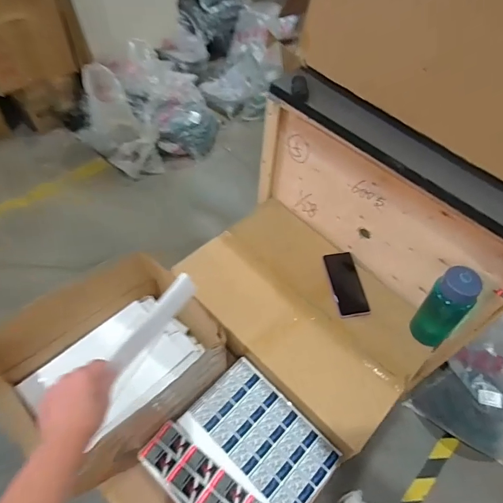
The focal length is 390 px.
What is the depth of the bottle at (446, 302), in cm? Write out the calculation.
Edges: (470, 268), (422, 344)
Real span ~ 18.2 cm
Apparent span = sqrt((470 - 422)**2 + (344 - 268)**2) = 90 px
Depth = focal length * real span / apparent span = 390 * 18.2 / 90 = 78.9 cm
